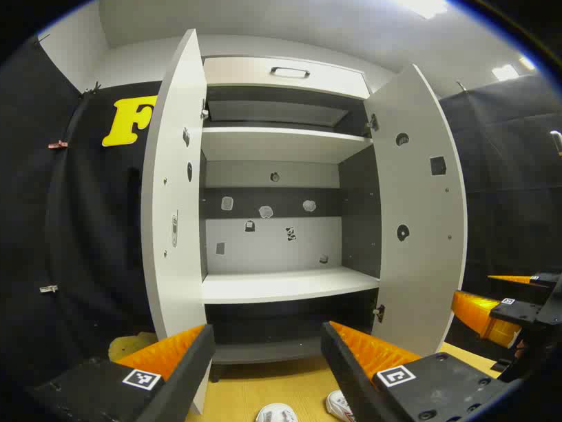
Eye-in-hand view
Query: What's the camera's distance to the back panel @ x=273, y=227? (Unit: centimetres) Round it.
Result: 76 cm.
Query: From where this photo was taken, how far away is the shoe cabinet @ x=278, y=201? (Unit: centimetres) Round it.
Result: 77 cm.
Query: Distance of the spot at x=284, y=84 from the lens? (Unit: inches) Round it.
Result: 21 in.
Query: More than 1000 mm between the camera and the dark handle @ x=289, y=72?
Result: No.
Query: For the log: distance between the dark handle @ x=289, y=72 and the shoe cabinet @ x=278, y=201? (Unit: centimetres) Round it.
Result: 50 cm.
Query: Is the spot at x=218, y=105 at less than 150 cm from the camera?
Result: Yes.
